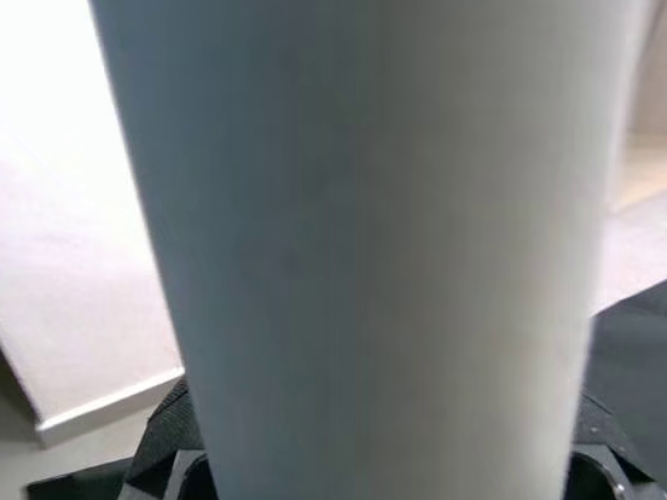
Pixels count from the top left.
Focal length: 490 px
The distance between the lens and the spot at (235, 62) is 0.04 metres.
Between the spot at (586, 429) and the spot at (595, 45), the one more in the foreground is the spot at (595, 45).
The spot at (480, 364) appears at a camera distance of 0.05 metres.
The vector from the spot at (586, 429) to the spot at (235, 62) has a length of 0.07 metres.
